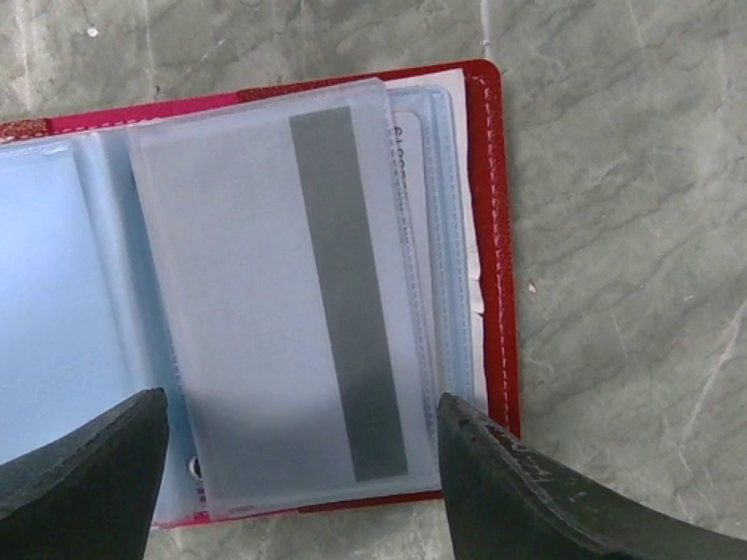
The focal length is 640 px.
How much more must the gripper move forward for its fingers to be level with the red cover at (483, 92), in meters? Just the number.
0.048

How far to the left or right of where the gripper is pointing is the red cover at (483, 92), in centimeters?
right: 4.0

